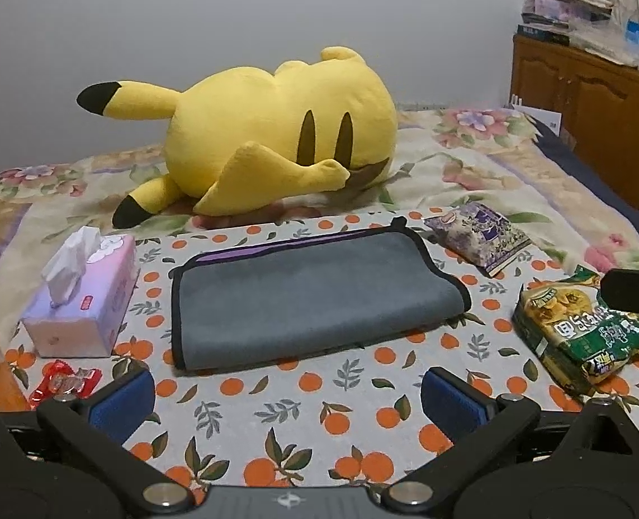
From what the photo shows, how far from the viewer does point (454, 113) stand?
3.365 ft

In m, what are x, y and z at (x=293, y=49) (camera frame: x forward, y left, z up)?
(1.528, 0.092, 0.849)

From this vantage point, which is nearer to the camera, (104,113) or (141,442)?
(141,442)

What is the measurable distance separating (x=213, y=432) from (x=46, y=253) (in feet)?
1.53

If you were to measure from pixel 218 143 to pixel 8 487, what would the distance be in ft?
1.91

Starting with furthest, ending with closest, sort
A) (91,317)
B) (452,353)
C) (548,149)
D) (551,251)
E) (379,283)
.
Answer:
(548,149), (551,251), (379,283), (452,353), (91,317)

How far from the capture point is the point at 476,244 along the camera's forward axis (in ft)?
1.65

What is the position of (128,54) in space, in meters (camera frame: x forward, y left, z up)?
(1.377, 0.739, 0.823)

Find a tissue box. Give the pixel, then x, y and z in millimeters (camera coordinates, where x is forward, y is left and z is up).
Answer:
(86,299), at (362, 228, -38)

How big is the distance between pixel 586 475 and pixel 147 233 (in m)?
0.64

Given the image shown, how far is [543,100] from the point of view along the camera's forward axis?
61.57 inches

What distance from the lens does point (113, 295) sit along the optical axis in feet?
1.30

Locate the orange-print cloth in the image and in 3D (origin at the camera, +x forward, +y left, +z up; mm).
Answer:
[287, 414], at (330, 26, -129)

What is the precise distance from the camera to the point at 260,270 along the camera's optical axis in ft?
1.59

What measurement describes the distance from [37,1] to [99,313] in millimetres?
1611

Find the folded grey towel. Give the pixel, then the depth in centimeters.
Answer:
(315, 299), 43.2 centimeters

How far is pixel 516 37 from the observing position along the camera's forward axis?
1.61 meters

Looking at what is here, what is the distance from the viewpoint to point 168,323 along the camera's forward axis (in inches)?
16.57

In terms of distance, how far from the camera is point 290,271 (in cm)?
48.1

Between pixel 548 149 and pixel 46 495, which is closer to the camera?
pixel 46 495
